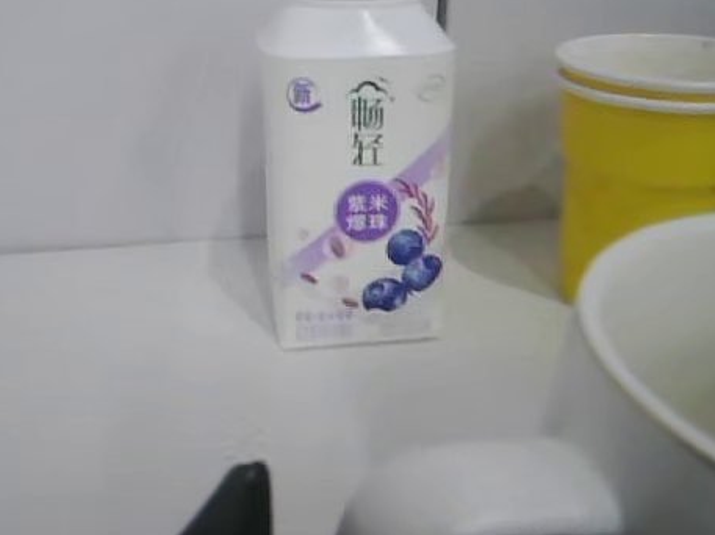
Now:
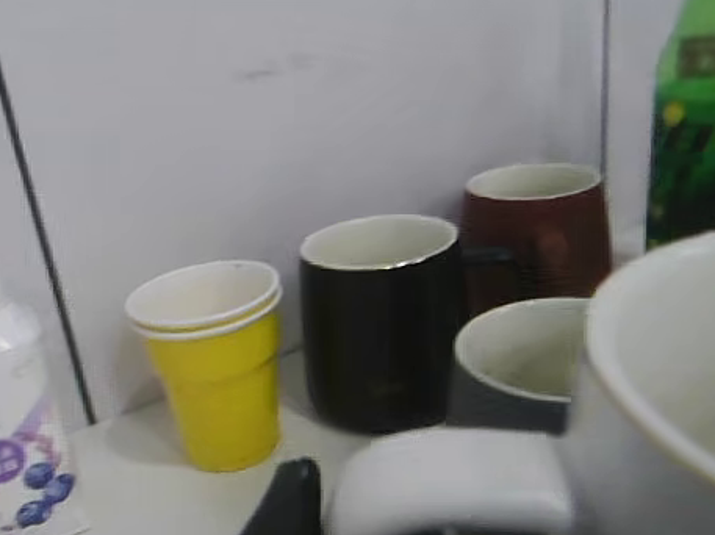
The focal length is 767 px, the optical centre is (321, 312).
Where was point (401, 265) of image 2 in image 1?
out of view
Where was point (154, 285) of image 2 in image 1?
[588, 43]
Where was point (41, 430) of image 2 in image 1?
[425, 187]
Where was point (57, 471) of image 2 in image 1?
[426, 249]
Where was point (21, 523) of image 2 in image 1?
[366, 302]
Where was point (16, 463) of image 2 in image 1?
[384, 221]
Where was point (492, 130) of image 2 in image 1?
out of view
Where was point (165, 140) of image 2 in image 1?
out of view
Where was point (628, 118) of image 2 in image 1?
out of view
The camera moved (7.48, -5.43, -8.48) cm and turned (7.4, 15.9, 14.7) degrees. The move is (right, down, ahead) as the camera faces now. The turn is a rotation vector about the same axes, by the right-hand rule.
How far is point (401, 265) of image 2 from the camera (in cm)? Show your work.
Same point in image 1: out of view, so can't triangulate
Depth by eye ≈ 35.4 cm
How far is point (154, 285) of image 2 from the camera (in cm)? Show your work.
Same point in image 1: (588, 43)
Lens distortion: small
Without the rotation = (588, 43) rotated by (-7.4, -15.9, -14.7) degrees = (304, 131)
Parallax in y = 131 - 285 = -154 px
Pixels from centre = 131 - 312 = -181 px
Depth = (focal length * move down - pixels from centre * move ahead) / parallax = (767 * (-5.43) - (-181) * (-8.48)) / (-154) = (-4164.81 - 1534.88) / (-154) = -5699.69 / (-154) = 37.0 cm
